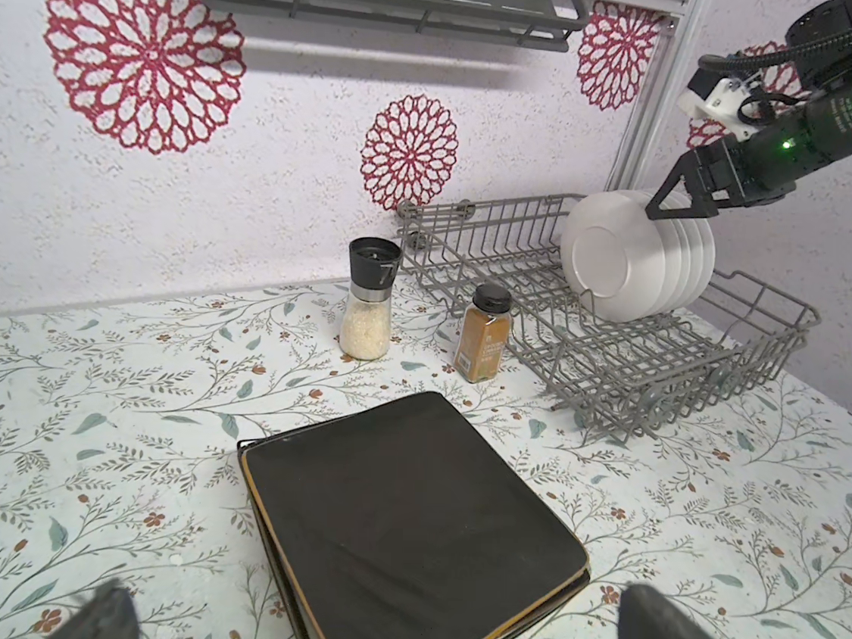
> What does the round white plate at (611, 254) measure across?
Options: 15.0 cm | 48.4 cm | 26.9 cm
15.0 cm
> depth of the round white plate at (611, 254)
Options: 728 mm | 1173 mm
728 mm
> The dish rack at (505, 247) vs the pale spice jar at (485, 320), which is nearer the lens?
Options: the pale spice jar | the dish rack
the pale spice jar
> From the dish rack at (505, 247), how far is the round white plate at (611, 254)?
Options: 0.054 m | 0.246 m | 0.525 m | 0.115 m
0.246 m
